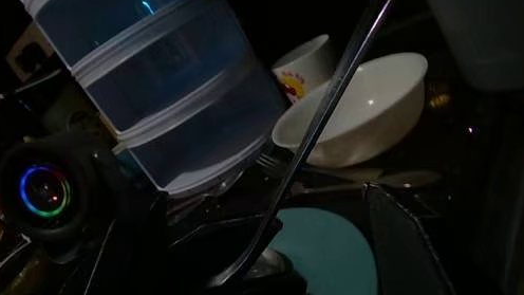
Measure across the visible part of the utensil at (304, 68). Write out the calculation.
Physical size ≈ 7.6 cm
Endpoints: (282, 84), (333, 50)
Apparent size = √((333 - 282)² + (84 - 50)²) = 61 px
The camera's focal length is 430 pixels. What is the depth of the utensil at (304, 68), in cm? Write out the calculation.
Distance = focal length · physical size / apparent size = 430 · 7.6 / 61 = 53.6 cm
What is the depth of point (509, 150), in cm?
31.8
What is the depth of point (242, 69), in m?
0.546
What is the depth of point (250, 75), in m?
0.562
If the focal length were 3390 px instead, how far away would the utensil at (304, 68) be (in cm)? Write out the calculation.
Distance = focal length · physical size / apparent size = 3390 · 7.6 / 61 = 422.4 cm
